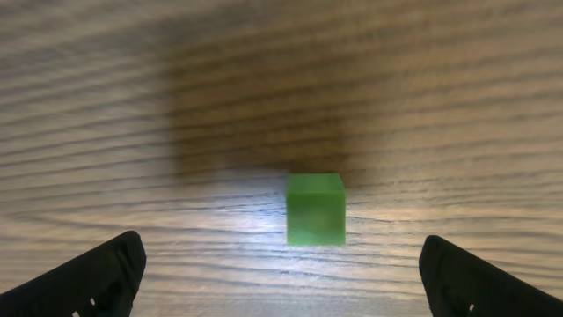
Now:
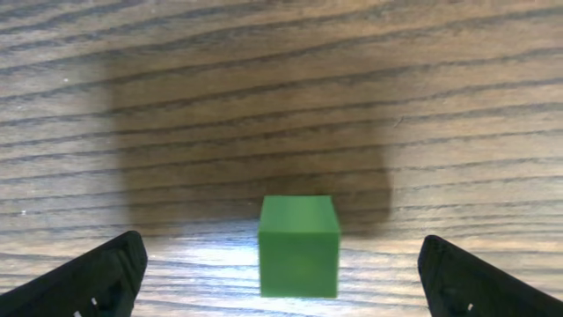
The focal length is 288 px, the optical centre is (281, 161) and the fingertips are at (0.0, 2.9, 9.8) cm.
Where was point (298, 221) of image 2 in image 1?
[315, 186]
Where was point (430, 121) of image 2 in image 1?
[413, 113]
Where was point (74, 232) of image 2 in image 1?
[142, 206]
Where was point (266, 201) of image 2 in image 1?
[290, 176]
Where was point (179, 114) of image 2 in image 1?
[223, 112]
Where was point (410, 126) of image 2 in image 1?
[398, 117]
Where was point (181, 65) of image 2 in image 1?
[226, 76]
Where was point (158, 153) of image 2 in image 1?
[208, 143]
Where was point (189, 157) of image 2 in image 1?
[231, 145]
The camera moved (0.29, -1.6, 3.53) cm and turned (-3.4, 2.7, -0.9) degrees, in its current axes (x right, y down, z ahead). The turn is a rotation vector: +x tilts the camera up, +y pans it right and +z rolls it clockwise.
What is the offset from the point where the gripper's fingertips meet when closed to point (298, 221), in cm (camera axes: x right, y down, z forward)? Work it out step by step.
Match in image 1: (315, 186)
Lens distortion: small
Without the rotation = (315, 186) rotated by (3.4, -2.7, 0.9) degrees = (301, 169)
Shift in y = 169 - 221 = -52 px
Pixels from centre = 169 - 161 = 8 px
Depth = (focal length * move down - pixels from centre * move ahead) / shift = (288 * (-1.6) - 8 * 3.53) / (-52) = (-460.8 - 28.24) / (-52) = -489.04 / (-52) = 9.4 cm
Right of the camera = (x - centre x) * depth / focal length = (298 - 281) * 9.4 / 288 = 0.6 cm
Down from the camera = (y - centre y) * depth / focal length = (221 - 161) * 9.4 / 288 = 2.0 cm
Offset = (right, down, depth) - fingertips = (0.6, 2.0, 9.4) - (0.0, 2.9, 9.8) = (0.6, -0.9, -0.4) cm
Between the fingers? yes
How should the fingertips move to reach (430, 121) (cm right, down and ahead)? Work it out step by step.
Match in image 1: (413, 113)
Lens distortion: small
Without the rotation = (413, 113) rotated by (3.4, -2.7, 0.9) degrees = (399, 98)
Shift in x = 399 - 430 = -31 px
Pixels from centre = 399 - 281 = 118 px
Depth = (focal length * move right - pixels from centre * move ahead) / shift = (288 * 0.29 - 118 * 3.53) / (-31) = (83.52 - 416.54) / (-31) = -333.02 / (-31) = 10.7 cm
Right of the camera = (x - centre x) * depth / focal length = (430 - 281) * 10.7 / 288 = 5.5 cm
Down from the camera = (y - centre y) * depth / focal length = (121 - 161) * 10.7 / 288 = -1.5 cm
Offset = (right, down, depth) - fingertips = (5.5, -1.5, 10.7) - (0.0, 2.9, 9.8) = (5.5, -4.4, 0.9) cm
Between the fingers? no
